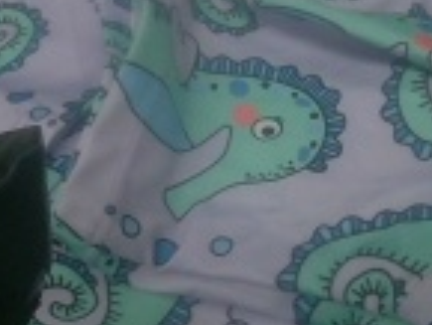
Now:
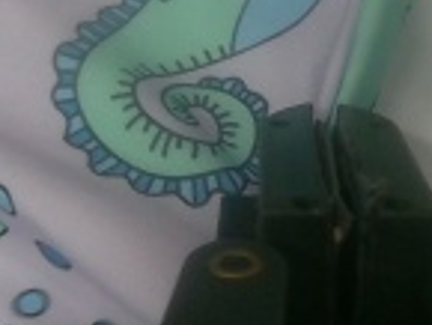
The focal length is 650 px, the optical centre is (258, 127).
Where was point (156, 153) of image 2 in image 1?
out of view
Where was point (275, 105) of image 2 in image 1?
out of view
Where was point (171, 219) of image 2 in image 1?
out of view
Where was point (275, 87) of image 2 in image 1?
out of view
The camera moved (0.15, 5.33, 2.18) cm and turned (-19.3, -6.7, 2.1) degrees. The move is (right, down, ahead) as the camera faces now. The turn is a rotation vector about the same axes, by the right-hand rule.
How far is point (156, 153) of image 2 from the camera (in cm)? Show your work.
In image 1: out of view, so can't triangulate
Depth by eye: about 11.1 cm
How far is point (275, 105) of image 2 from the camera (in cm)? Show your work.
In image 1: out of view, so can't triangulate
Depth by eye: about 11.7 cm
